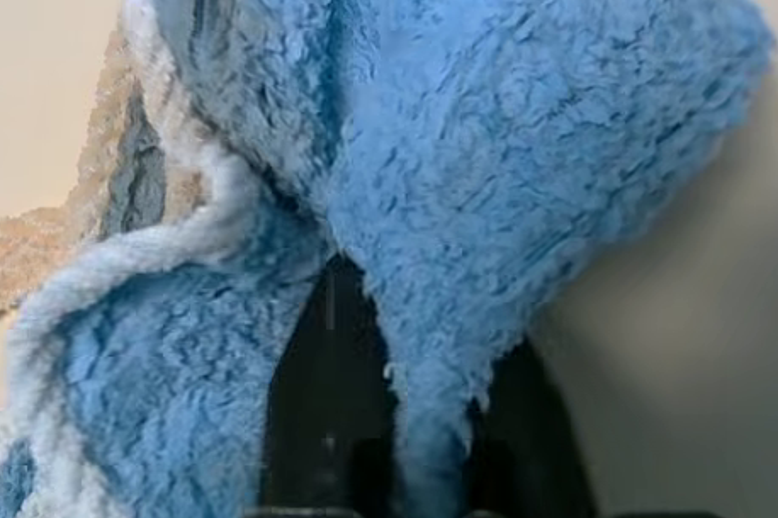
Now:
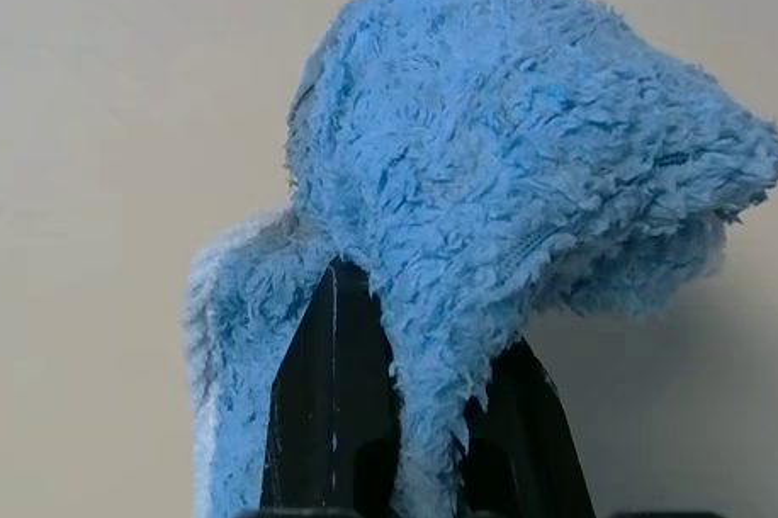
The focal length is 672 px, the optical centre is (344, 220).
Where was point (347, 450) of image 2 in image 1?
on the gripper
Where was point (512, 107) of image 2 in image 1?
moved
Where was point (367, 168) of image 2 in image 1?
moved
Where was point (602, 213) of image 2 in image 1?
on the gripper
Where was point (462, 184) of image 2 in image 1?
moved
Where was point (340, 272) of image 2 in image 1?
on the gripper
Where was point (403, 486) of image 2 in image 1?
moved
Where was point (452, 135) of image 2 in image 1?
moved
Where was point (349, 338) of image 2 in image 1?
on the gripper
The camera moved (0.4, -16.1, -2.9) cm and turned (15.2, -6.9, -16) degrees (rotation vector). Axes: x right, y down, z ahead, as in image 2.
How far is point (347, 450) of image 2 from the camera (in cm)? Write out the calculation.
Match in image 1: it moves with the camera, so can't triangulate
Depth ~ 7.9 cm
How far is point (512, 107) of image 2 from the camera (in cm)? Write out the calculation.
Match in image 1: it moved, so can't triangulate
Depth ~ 9.8 cm
